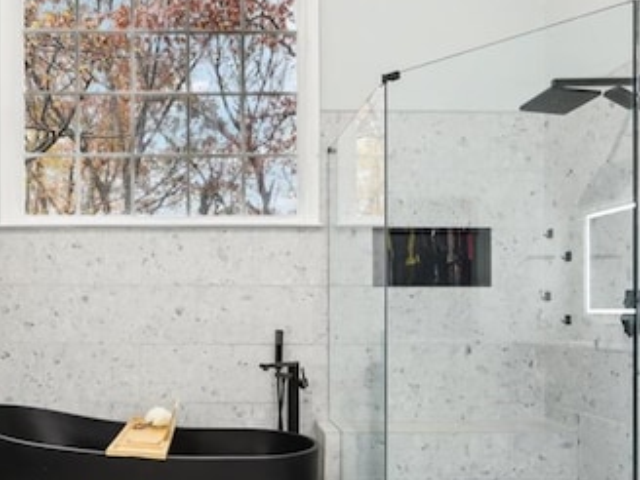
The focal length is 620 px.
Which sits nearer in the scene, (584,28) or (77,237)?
(584,28)

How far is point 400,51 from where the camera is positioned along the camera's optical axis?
3.55m

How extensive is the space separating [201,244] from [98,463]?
1354 millimetres

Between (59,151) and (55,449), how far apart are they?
1.75 meters

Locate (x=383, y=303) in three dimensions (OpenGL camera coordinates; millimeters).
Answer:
(248, -273, -2661)

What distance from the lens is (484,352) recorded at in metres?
2.81

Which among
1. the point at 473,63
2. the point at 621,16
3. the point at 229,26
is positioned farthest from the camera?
the point at 229,26

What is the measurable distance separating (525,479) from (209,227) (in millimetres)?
1854

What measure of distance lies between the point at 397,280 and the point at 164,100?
164 centimetres

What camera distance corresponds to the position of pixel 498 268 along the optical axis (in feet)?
9.30

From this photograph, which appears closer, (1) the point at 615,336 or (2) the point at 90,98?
(1) the point at 615,336

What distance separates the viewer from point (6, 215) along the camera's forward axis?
3008 millimetres

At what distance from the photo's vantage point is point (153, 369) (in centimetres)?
306

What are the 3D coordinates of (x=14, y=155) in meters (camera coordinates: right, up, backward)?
(-1.63, 0.46, -3.10)

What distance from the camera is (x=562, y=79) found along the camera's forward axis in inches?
105

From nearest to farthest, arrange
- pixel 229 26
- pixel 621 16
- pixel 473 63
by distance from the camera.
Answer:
1. pixel 621 16
2. pixel 473 63
3. pixel 229 26

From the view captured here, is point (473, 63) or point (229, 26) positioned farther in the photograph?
point (229, 26)

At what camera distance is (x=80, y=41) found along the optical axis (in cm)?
330

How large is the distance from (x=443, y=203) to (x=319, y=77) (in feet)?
3.56

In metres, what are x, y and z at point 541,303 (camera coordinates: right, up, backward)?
(0.88, -0.27, -2.72)

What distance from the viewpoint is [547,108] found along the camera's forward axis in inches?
111

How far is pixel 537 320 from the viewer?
2727mm

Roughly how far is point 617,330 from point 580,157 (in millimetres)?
693
